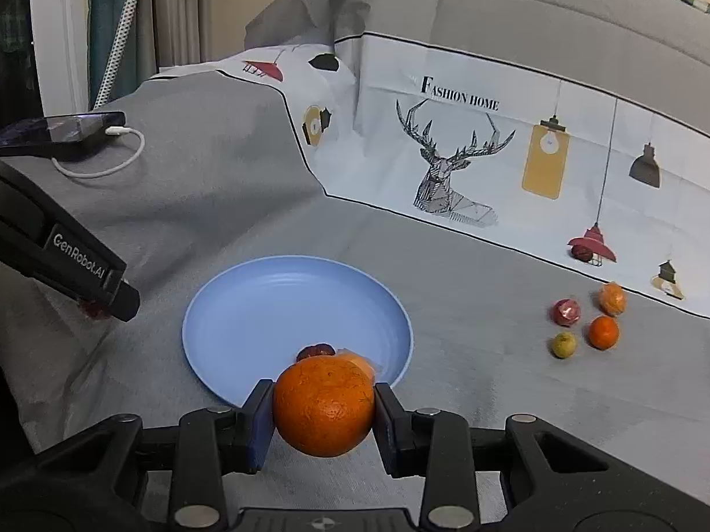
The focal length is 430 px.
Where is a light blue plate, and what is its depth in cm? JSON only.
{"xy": [247, 324], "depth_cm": 39.3}
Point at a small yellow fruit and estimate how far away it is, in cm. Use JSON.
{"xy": [564, 343], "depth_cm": 38.7}
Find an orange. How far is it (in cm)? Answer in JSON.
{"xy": [323, 397], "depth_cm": 12.3}
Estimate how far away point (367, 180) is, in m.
0.642
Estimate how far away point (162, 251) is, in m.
0.382
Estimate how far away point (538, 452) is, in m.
0.074
